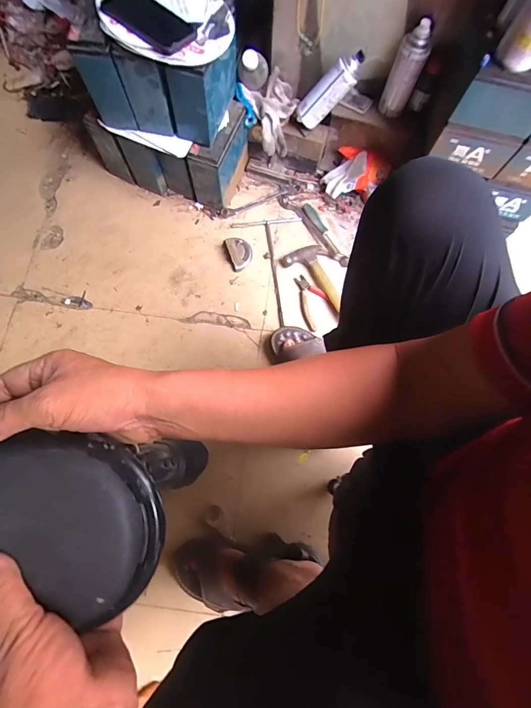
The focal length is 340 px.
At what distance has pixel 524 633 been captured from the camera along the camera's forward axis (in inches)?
8.07

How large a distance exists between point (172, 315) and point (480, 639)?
0.765 meters

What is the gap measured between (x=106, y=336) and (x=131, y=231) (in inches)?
11.48

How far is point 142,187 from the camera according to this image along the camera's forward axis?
931 millimetres

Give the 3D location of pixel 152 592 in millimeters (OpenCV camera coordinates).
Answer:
(-225, 473, 683)

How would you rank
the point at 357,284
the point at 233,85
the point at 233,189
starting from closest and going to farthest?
the point at 357,284 < the point at 233,85 < the point at 233,189

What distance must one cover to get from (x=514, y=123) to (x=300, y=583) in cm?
89.8

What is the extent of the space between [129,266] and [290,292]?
0.416 m

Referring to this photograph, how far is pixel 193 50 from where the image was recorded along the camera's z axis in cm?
60.0

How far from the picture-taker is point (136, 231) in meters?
0.903

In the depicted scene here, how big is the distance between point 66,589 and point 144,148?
0.845 m

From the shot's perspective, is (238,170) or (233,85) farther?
(238,170)

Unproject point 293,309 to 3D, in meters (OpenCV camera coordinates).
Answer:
(0.071, -0.113, 0.867)

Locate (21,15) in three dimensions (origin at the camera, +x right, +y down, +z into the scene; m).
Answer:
(-0.716, -0.995, 1.012)

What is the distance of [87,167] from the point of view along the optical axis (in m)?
0.951

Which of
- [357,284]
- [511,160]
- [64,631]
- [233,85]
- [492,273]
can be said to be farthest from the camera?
[233,85]

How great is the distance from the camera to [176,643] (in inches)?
26.24

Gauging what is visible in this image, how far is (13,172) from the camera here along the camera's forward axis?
37.33 inches

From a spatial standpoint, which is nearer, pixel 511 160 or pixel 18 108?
pixel 511 160

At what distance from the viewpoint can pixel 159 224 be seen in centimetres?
91.2

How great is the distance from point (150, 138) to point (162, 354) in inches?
19.01

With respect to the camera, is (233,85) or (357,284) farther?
(233,85)

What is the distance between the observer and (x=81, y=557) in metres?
0.254
